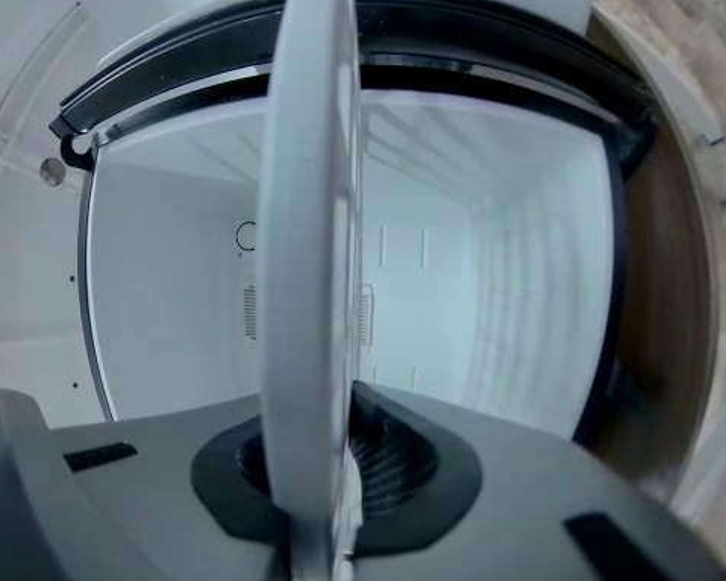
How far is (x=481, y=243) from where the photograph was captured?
303 mm

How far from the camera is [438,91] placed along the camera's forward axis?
10.3 cm

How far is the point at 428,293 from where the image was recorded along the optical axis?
326mm

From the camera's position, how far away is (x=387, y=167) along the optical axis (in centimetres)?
18.3

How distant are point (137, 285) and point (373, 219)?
0.297 m

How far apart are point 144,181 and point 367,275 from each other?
0.289m

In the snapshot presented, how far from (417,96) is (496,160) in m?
0.090

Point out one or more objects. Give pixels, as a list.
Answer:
- shelf (309, 194)

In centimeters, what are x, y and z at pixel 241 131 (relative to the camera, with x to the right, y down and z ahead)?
(-8.2, -10.9, 12.3)

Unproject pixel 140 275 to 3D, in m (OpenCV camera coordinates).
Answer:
(-0.224, -0.011, 0.170)

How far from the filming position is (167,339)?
21.1cm

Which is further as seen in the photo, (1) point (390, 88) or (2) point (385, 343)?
(2) point (385, 343)

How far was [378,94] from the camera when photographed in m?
0.104

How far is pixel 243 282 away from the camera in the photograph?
0.328m

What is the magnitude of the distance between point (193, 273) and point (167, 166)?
0.145 meters

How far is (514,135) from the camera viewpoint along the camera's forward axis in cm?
13.1

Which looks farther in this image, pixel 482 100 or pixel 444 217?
pixel 444 217

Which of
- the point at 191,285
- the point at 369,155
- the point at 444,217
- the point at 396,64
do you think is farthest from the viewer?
the point at 444,217
